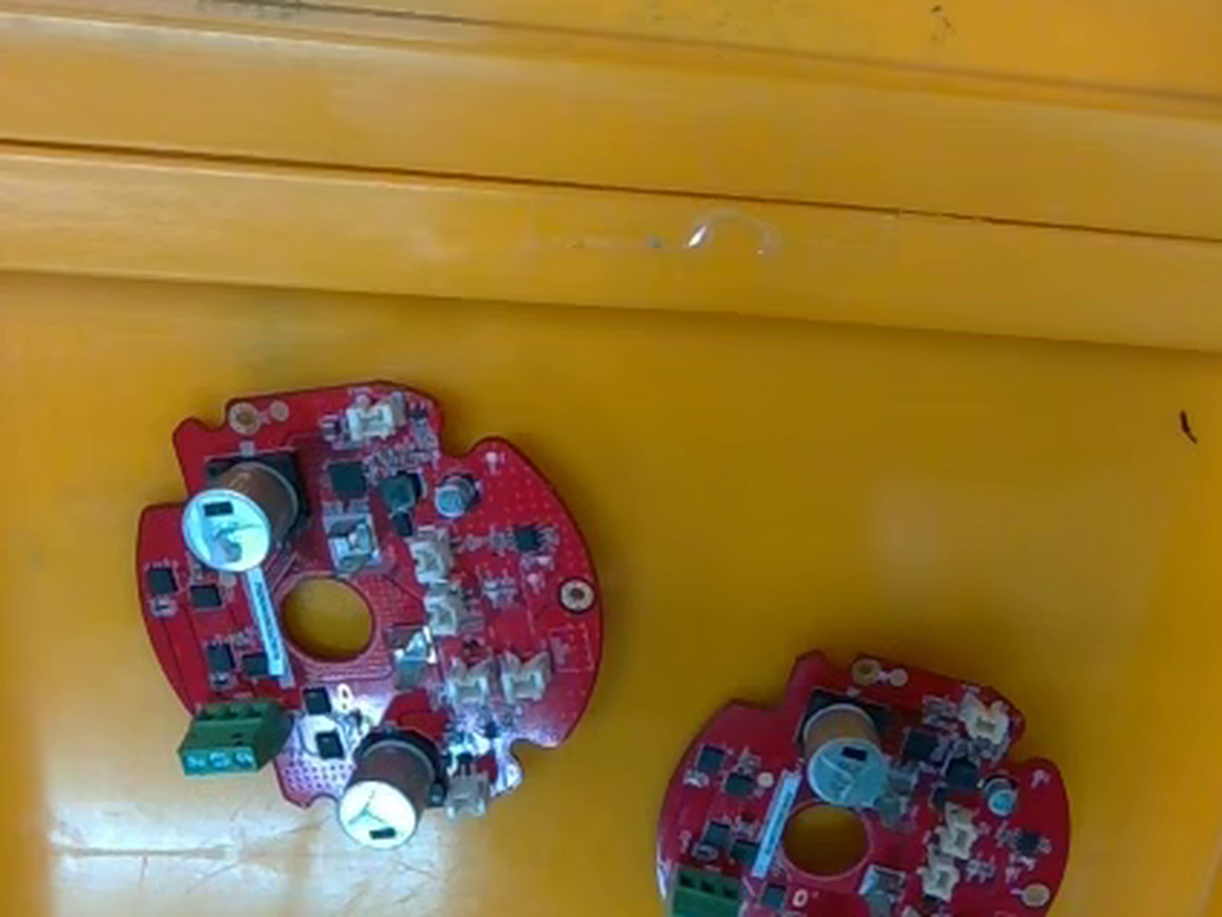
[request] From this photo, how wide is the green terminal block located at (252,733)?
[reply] 0.020 m
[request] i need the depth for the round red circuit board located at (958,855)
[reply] 0.249 m
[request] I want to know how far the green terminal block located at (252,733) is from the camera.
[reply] 0.221 m
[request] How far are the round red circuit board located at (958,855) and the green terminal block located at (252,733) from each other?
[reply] 0.151 m
